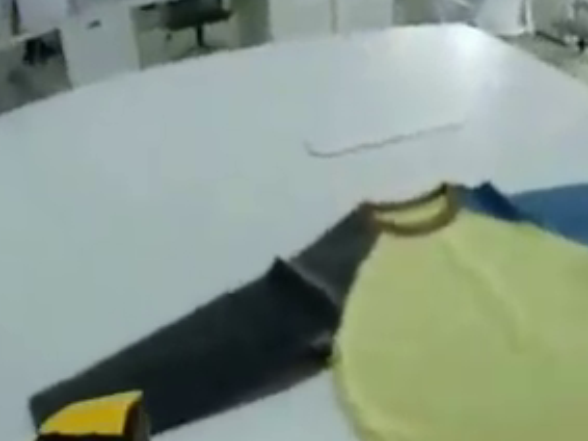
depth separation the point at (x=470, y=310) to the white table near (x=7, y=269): 4.2 inches
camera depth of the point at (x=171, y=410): 14.2 inches
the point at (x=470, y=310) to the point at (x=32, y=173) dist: 29.8 inches
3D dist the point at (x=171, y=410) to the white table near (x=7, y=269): 13.8 inches
